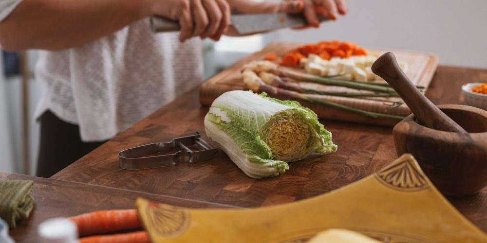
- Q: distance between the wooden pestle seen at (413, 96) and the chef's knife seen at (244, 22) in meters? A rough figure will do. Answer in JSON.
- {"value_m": 0.44}
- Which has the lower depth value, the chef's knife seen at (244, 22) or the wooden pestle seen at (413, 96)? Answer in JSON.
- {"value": "wooden pestle"}
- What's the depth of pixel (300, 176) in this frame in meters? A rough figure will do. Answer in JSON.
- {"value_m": 0.93}
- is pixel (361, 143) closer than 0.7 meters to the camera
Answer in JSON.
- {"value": false}
